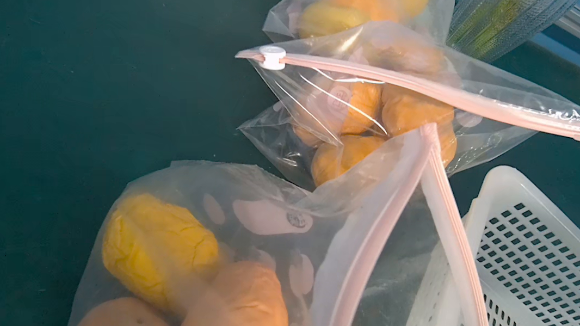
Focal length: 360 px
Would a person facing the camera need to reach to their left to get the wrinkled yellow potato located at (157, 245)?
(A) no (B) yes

(A)

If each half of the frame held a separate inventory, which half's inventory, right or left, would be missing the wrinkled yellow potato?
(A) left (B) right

(B)

